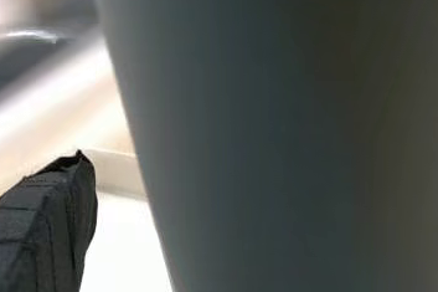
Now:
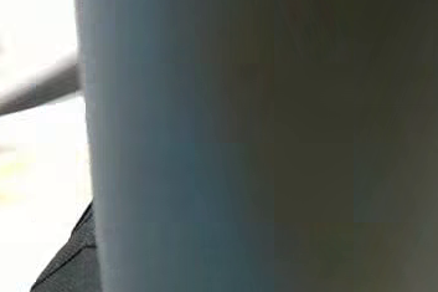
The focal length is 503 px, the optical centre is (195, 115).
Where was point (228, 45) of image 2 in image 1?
out of view
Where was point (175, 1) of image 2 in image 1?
out of view
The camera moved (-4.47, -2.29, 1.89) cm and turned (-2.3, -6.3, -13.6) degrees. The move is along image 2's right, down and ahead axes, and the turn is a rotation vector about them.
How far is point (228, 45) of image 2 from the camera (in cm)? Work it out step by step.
Match in image 1: out of view, so can't triangulate
Estimated depth ≈ 4.2 cm
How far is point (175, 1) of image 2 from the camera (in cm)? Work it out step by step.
Match in image 1: out of view, so can't triangulate
Estimated depth ≈ 4.3 cm
